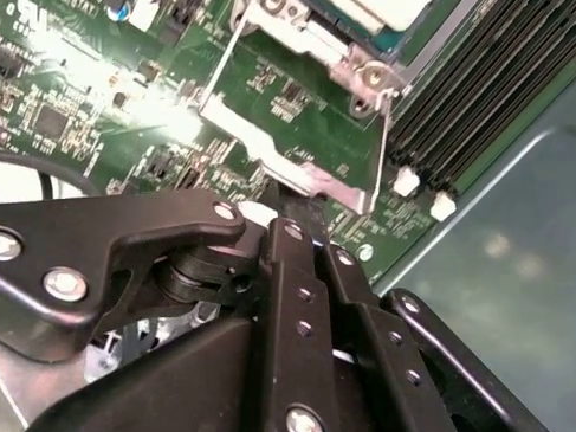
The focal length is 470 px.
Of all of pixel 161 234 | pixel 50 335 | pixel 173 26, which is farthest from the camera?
pixel 173 26

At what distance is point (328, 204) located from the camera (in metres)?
0.211

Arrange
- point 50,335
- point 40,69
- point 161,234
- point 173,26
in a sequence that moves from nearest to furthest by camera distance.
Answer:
point 50,335, point 161,234, point 173,26, point 40,69

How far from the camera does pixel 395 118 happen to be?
7.61 inches

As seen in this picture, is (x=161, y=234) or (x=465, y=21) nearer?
(x=161, y=234)

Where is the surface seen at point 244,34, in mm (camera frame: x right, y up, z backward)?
(-16, 66, -173)

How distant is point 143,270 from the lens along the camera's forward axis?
0.096 meters

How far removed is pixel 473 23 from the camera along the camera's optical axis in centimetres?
17.7

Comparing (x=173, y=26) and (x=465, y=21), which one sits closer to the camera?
(x=173, y=26)

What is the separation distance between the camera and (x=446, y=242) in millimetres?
210

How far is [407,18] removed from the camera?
0.550ft

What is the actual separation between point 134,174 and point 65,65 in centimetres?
4.9

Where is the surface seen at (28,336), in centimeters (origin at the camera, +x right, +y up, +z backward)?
(-3.7, -1.7, -6.4)

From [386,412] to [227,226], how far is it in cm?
5.3

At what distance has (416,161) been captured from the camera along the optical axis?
0.194 meters

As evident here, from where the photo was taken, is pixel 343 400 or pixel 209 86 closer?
pixel 343 400

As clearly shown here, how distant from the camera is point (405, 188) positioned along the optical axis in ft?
0.619

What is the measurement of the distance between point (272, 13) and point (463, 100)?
82mm

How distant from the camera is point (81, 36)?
16.9 centimetres

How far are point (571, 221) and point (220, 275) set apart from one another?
122 millimetres

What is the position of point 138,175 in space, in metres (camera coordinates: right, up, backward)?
(-0.064, 0.017, -0.197)

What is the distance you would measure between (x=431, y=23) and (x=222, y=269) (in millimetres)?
123
